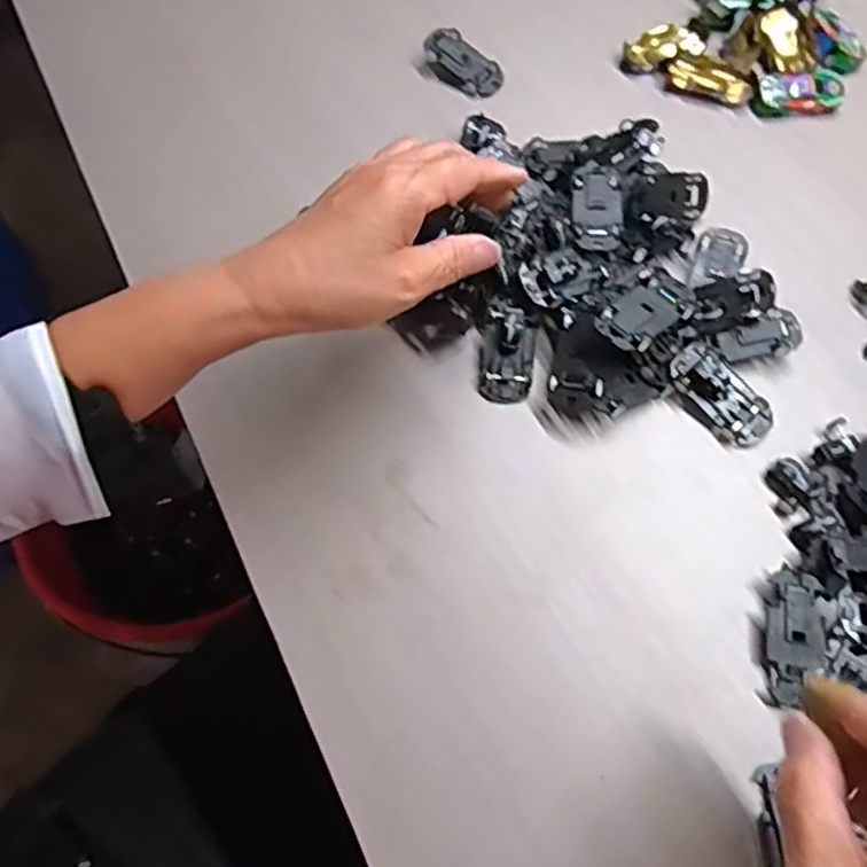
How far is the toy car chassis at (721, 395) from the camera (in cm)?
40.8
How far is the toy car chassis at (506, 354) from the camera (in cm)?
41.7
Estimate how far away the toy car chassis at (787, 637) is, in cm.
35.3
